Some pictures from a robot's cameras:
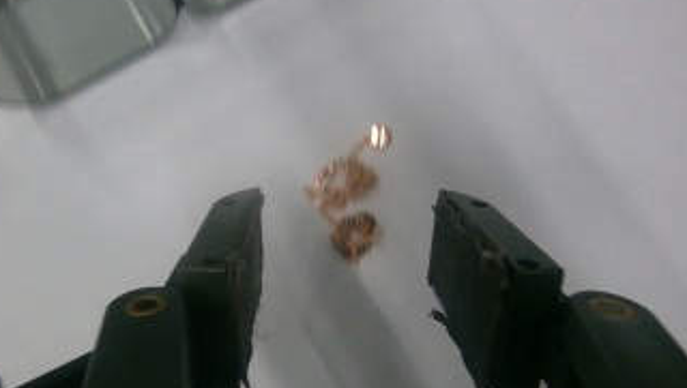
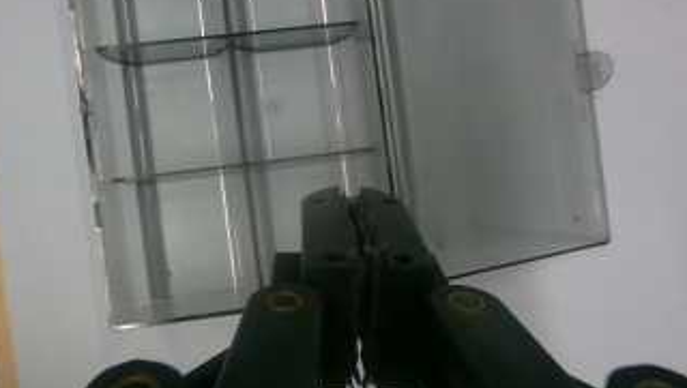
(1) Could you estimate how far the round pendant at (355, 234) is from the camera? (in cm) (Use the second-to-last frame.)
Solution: 14.1 cm
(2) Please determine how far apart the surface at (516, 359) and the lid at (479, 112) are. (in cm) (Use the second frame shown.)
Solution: 20.6 cm
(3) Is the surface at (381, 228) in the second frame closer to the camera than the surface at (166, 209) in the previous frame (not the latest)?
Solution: yes
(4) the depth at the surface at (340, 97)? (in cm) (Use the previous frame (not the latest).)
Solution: 14.9 cm
